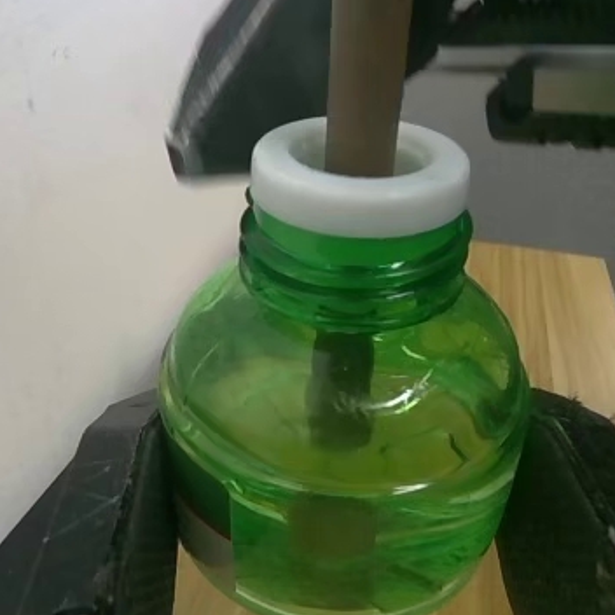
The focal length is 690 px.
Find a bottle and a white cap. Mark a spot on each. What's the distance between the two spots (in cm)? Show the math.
Bottle: at (346, 392), depth ≈ 7.0 cm
White cap: at (315, 200), depth ≈ 6.2 cm
Gap in the image plane ≈ 1.8 cm
Depth gap = 7.0 - 6.2 = 0.8 cm
Total distance = sqrt(gap in the image plane^2 + depth gap^2) = sqrt(1.8^2 + 0.8^2) = 2.0 cm
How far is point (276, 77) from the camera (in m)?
0.084
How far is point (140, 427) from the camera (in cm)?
7.9
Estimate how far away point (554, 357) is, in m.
0.450
